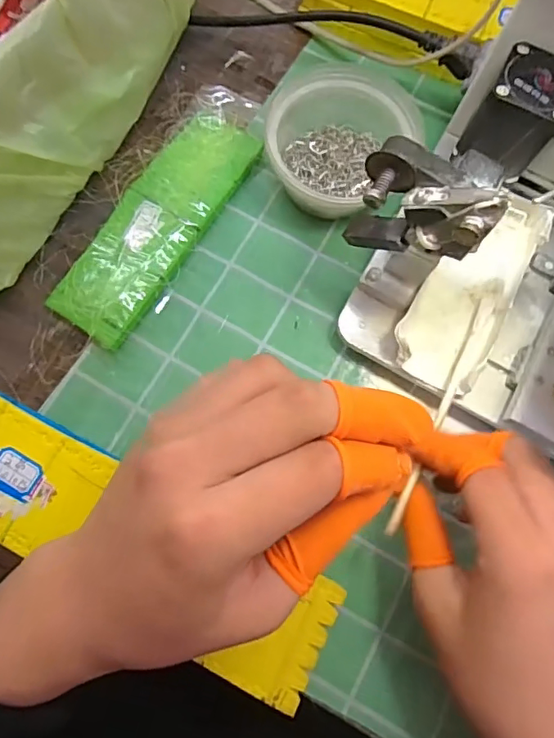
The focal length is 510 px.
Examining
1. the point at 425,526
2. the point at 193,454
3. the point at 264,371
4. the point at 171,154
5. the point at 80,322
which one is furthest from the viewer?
the point at 171,154

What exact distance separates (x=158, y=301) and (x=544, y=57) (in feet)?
0.85

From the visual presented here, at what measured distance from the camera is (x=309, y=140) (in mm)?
353

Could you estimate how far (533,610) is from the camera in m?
0.21

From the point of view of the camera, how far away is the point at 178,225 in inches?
13.41

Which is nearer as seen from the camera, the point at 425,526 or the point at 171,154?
the point at 425,526

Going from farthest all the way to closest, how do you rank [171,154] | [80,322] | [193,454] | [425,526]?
[171,154] > [80,322] > [425,526] > [193,454]

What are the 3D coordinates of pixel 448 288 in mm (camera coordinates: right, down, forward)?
(109, -52, 330)

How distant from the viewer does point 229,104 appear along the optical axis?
361mm

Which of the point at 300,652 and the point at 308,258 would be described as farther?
the point at 308,258

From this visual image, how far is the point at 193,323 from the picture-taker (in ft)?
1.10

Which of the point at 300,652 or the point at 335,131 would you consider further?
the point at 335,131

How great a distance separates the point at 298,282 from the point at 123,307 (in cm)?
11.8

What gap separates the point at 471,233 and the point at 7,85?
0.819 feet

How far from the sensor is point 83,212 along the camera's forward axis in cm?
34.9

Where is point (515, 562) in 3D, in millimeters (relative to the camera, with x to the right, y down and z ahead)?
(97, 79, 218)

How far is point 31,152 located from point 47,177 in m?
0.03

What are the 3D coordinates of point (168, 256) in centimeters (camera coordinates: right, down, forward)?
(-7.2, -7.6, 33.7)

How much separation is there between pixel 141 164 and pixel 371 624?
334mm

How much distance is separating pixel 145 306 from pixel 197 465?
0.19 metres

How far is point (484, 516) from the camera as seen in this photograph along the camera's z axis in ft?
0.75

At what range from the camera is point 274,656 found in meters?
0.28

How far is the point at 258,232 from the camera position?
0.36 meters
